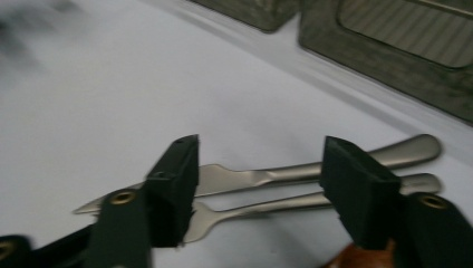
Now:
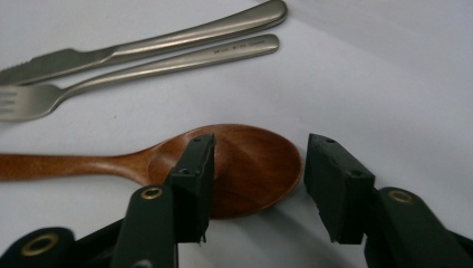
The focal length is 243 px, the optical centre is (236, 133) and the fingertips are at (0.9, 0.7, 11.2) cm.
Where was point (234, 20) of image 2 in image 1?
[389, 156]
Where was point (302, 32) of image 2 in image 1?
[461, 173]
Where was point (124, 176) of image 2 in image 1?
out of view
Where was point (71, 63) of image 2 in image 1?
[223, 181]
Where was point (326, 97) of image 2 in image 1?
out of view
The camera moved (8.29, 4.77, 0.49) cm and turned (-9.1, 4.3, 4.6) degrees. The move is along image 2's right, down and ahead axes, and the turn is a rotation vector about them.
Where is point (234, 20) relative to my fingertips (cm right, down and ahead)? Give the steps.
Match in image 1: (389, 156)
Lens distortion: small
Without the rotation = (389, 156) rotated by (9.1, -4.3, -4.6) degrees = (365, 106)
Shift in x = 365 - 234 = 131 px
Pixels from centre = 365 - 236 = 129 px
Depth = (focal length * move right - pixels from centre * move ahead) / shift = (243 * 8.29 - 129 * 0.49) / 131 = (2014.47 - 63.21) / 131 = 1951.26 / 131 = 14.9 cm
Right of the camera = (x - centre x) * depth / focal length = (234 - 236) * 14.9 / 243 = -0.1 cm
Down from the camera = (y - centre y) * depth / focal length = (20 - 133) * 14.9 / 243 = -6.9 cm
Offset = (right, down, depth) - fingertips = (-0.1, -6.9, 14.9) - (0.9, 0.7, 11.2) = (-1.0, -7.6, 3.7) cm
Between the fingers? no
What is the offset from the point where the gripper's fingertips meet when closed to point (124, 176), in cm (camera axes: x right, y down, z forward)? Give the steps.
Match in image 1: out of view, so can't triangulate
Estimated depth ≈ 11.7 cm
Right of the camera = (x - centre x) * depth / focal length = (124 - 236) * 11.7 / 243 = -5.4 cm
Down from the camera = (y - centre y) * depth / focal length = (176 - 133) * 11.7 / 243 = 2.1 cm
Offset = (right, down, depth) - fingertips = (-5.4, 2.1, 11.7) - (0.9, 0.7, 11.2) = (-6.3, 1.4, 0.5) cm
Between the fingers? no
